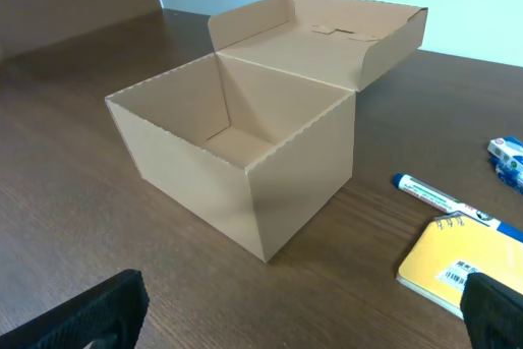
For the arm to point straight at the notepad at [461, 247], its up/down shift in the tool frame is 95 mm down.
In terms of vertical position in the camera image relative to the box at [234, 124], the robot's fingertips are further down.
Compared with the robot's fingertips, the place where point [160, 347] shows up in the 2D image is lower.
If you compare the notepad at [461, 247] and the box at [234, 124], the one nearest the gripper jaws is the notepad.
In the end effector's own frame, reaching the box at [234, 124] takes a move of 96 mm left, 62 mm down and 347 mm forward.
